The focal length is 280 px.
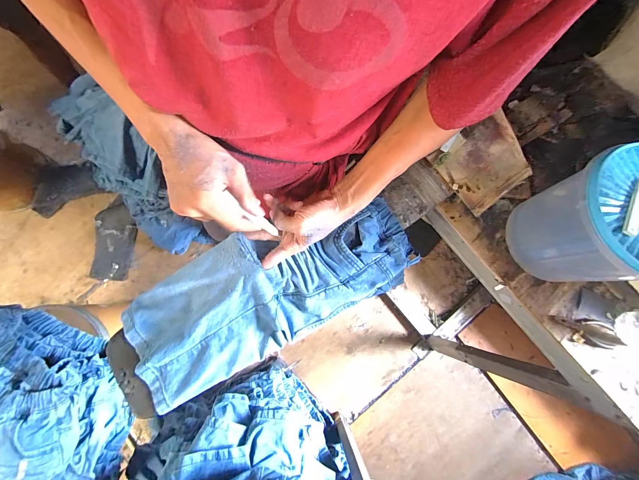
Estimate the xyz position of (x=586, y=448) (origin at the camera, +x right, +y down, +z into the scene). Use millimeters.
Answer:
(1169, 913, 1233)

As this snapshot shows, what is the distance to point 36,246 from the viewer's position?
4.577 feet

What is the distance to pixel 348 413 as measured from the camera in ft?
4.124

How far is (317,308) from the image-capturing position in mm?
439

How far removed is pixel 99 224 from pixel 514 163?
168.3cm

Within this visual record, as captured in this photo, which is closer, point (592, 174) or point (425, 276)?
point (592, 174)

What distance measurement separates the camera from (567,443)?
1.239m

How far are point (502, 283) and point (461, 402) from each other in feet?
3.280

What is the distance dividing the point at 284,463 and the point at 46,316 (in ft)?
2.403

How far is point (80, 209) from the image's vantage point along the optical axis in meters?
1.386

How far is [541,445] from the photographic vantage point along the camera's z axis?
1.248 metres

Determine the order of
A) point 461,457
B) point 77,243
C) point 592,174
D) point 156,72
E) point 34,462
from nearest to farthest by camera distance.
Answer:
point 156,72, point 592,174, point 34,462, point 461,457, point 77,243

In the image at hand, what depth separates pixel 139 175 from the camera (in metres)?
0.963

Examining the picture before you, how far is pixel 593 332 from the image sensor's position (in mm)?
526

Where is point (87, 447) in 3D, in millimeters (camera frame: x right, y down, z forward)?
(-526, 472, 639)

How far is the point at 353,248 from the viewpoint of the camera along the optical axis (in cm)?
45.8

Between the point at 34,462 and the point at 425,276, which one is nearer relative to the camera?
the point at 34,462

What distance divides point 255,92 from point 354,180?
18.1cm

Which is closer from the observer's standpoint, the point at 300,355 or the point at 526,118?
the point at 526,118

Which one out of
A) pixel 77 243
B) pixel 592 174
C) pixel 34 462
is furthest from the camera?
pixel 77 243

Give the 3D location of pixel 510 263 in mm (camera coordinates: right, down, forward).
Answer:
(363, 45, 535)

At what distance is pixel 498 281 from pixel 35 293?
1917mm

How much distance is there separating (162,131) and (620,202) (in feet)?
1.902
